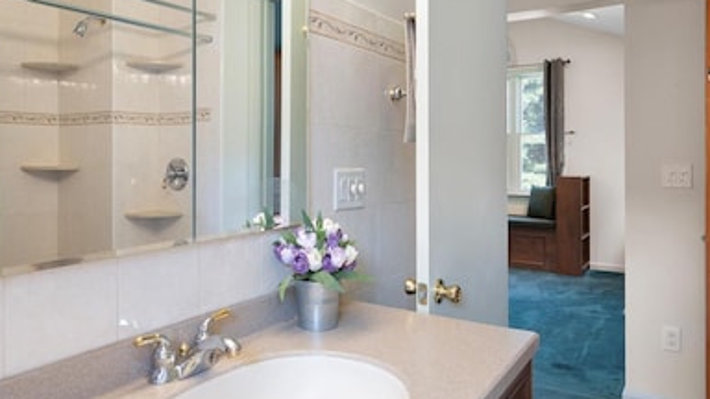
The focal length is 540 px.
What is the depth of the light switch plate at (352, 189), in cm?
161.3
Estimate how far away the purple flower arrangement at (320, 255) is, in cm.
124.2
